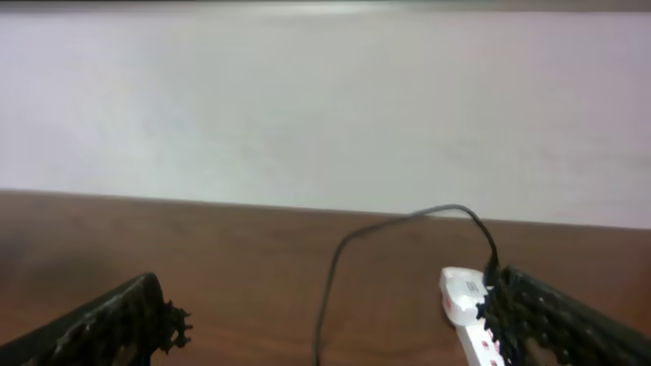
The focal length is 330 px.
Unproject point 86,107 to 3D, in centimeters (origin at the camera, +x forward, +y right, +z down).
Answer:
(63.8, -45.9, -14.5)

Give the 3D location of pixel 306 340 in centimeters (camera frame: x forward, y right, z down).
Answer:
(35.2, -1.7, 17.0)

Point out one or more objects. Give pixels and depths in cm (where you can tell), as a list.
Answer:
- socket (470,304): 33.6 cm
- cable (331,280)
- pale wall (326,102): 58.6 cm

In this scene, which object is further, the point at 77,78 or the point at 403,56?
the point at 77,78

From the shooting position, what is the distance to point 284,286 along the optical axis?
0.434 metres

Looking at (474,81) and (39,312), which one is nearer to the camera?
(39,312)

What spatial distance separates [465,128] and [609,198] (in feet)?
0.972

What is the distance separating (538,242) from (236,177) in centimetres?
55.2

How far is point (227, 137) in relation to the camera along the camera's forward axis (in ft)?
2.063

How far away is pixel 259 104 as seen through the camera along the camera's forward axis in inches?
23.61

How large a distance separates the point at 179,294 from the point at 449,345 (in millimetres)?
324

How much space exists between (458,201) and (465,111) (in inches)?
6.68

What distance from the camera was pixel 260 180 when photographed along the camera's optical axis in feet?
2.138

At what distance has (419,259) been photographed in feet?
1.610

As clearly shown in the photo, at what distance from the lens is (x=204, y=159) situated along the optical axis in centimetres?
64.9

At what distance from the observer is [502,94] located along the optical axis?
1.804 feet

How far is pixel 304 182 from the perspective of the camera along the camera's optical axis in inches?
25.31

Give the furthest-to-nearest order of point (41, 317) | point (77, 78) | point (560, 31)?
point (77, 78) → point (560, 31) → point (41, 317)
